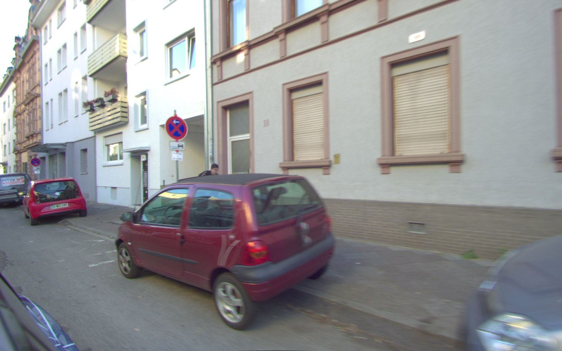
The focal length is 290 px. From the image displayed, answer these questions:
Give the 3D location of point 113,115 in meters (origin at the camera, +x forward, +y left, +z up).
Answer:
(15.01, 8.40, 2.96)

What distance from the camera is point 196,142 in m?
12.5

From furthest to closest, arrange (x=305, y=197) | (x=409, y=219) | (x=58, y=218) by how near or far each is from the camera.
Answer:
(x=58, y=218)
(x=409, y=219)
(x=305, y=197)

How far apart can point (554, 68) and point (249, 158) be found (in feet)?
21.1

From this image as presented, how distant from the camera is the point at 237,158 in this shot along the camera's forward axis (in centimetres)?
900

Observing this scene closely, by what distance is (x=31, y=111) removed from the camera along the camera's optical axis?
80.2 feet

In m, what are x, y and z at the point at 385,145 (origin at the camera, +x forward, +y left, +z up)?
(5.52, -2.05, 0.53)

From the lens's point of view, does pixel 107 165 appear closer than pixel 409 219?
No

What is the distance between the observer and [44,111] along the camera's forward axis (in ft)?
74.5

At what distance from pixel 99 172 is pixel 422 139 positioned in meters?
15.6

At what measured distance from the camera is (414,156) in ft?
16.8

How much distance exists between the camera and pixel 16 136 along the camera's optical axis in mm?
30637

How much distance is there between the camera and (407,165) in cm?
528

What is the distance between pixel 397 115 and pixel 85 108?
1530cm

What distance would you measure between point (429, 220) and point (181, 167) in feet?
31.4

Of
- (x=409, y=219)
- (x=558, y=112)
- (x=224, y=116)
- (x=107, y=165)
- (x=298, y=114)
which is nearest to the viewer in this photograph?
(x=558, y=112)

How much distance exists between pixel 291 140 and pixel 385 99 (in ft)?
7.88

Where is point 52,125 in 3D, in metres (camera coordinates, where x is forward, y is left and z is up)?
(21.46, 16.47, 3.54)

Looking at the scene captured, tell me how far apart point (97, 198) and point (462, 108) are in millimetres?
16781

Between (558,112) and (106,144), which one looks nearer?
(558,112)

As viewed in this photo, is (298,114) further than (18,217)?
No

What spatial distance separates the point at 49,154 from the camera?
20.5 metres

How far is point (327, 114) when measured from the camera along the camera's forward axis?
6344 millimetres
